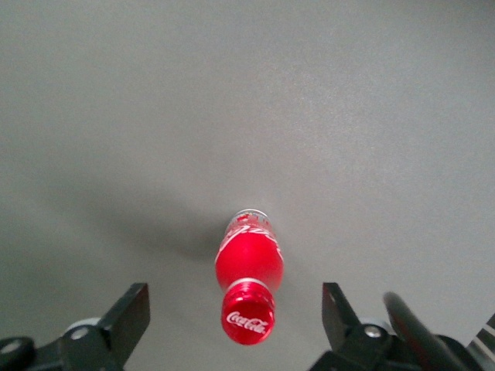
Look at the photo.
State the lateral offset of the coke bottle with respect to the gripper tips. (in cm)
Right: 0.6 cm
